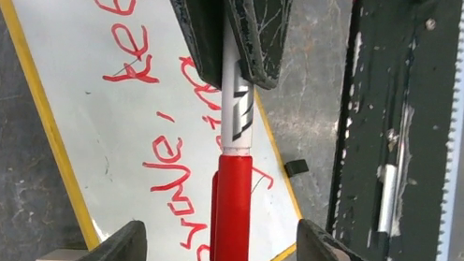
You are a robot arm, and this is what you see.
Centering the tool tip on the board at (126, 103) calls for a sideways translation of 0.063 metres left.
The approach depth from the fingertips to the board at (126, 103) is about 0.130 metres.
